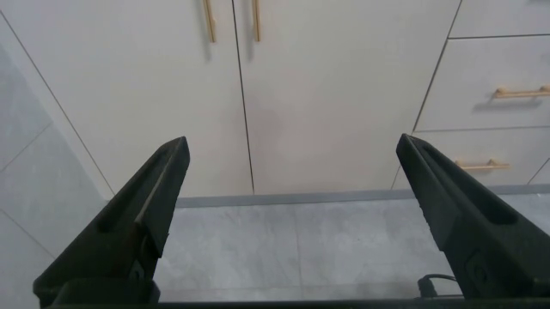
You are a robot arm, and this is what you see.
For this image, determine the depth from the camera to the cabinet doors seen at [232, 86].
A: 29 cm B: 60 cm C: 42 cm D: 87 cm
B: 60 cm
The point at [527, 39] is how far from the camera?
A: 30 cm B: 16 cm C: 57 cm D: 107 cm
C: 57 cm
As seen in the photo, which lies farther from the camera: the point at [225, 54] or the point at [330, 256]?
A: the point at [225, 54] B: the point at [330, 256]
B: the point at [330, 256]
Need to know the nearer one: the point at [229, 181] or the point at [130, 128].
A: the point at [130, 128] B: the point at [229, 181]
A: the point at [130, 128]
